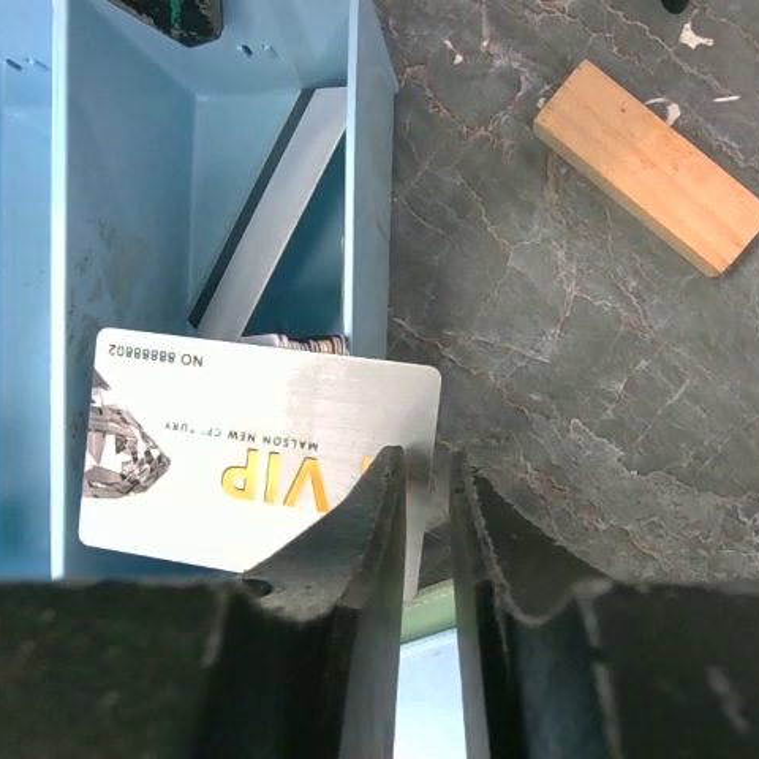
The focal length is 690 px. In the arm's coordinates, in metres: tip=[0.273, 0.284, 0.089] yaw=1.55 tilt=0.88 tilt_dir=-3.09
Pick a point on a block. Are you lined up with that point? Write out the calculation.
Block: pixel (598, 127)
Going straight down, the gripper lands at: (429, 455)
Error right in the image ≈ 0.046 m
Error up in the image ≈ 0.094 m
Image right, in the arm's axes = (cos(yaw), sin(yaw)) = (cos(1.55), sin(1.55)) = (0.021, 1.000)
Image up, in the arm's axes = (-sin(yaw), cos(yaw)) = (-1.000, 0.021)
Move = error right × image right + error up × image up = 0.046 × (0.021, 1.000) + 0.094 × (-1.000, 0.021) = (-0.093, 0.048) m
Target = tip + move = (0.273, 0.284) + (-0.093, 0.048) = (0.180, 0.332) m
Length of the move = √((-0.093)² + 0.048²) = 0.105 m
Lined up (within 0.02 m)? 0.105 ≥ 0.02, so no
